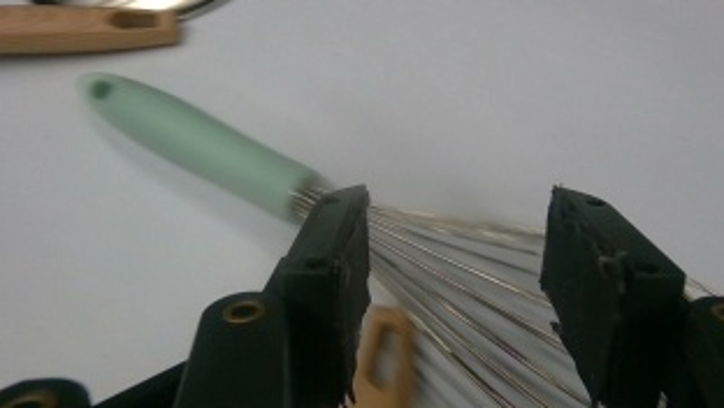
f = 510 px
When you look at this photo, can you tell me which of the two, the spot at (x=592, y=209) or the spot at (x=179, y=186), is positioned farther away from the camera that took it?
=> The spot at (x=179, y=186), by depth.
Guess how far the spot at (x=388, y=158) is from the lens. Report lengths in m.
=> 0.220 m, roughly.
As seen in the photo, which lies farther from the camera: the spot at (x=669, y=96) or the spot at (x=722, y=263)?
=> Looks like the spot at (x=669, y=96).
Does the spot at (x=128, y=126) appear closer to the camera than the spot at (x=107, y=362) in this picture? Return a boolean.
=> False
